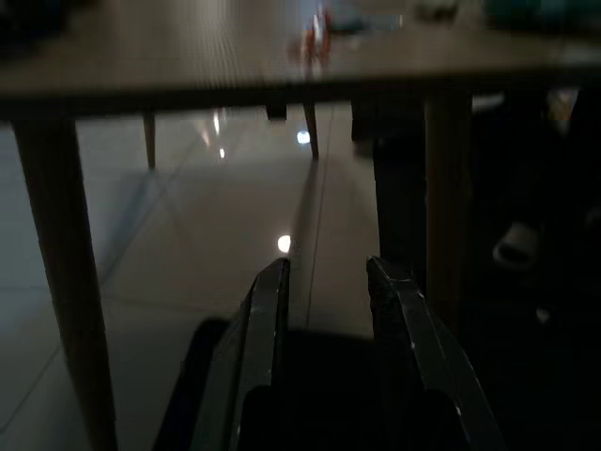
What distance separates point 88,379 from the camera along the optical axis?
47.5 cm

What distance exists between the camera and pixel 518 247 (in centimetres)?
106.0

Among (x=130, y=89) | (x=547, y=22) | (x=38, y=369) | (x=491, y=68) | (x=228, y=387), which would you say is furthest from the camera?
(x=38, y=369)

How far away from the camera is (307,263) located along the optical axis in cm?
110.9

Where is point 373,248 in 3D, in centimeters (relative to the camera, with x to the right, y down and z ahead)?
(22.1, 7.2, 117.6)

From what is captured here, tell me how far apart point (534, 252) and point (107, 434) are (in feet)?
3.655

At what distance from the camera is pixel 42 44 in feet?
0.857

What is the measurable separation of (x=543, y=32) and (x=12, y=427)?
106.0 centimetres

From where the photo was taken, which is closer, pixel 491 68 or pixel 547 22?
pixel 491 68

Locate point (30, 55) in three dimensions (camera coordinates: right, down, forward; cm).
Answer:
(-18.1, -11.3, 24.4)

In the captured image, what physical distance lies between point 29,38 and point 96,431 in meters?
0.520

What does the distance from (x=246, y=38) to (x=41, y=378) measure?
88.1cm

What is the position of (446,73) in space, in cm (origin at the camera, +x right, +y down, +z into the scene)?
(9.6, -10.2, 24.8)

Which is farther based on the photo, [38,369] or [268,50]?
[38,369]

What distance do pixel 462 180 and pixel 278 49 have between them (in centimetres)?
27.8

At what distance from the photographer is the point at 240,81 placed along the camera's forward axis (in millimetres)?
225

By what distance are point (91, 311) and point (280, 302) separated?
1.415 ft

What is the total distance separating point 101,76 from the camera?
225 millimetres

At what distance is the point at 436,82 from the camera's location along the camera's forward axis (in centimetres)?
24.8

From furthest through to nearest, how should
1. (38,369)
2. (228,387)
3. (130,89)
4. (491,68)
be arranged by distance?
1. (38,369)
2. (491,68)
3. (130,89)
4. (228,387)

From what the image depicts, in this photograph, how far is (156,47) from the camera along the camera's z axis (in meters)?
0.267

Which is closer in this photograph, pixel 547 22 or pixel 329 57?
pixel 329 57

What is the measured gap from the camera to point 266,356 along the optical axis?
0.070 meters
